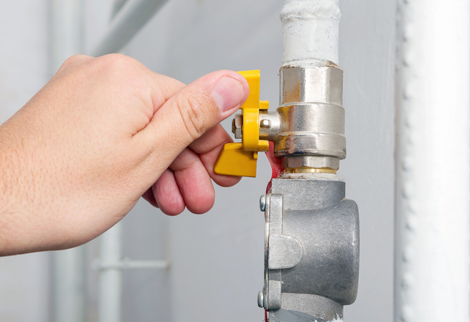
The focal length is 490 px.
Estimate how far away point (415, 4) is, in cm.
17.7
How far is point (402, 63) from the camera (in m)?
0.183
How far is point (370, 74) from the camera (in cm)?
30.5
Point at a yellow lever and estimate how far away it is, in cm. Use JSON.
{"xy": [249, 135], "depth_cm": 23.4}
